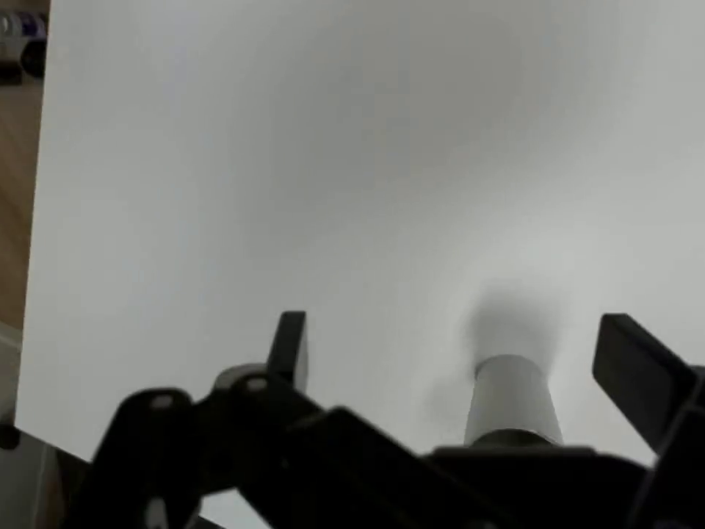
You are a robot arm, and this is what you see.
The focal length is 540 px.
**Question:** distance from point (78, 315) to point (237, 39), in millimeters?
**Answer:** 386 millimeters

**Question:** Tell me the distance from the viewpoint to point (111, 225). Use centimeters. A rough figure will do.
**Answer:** 60 centimeters

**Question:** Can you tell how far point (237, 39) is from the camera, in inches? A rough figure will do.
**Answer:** 19 inches

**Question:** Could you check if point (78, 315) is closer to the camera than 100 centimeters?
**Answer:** yes

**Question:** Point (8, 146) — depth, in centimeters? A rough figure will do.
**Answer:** 152 centimeters

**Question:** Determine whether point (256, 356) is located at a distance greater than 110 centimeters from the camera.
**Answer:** no

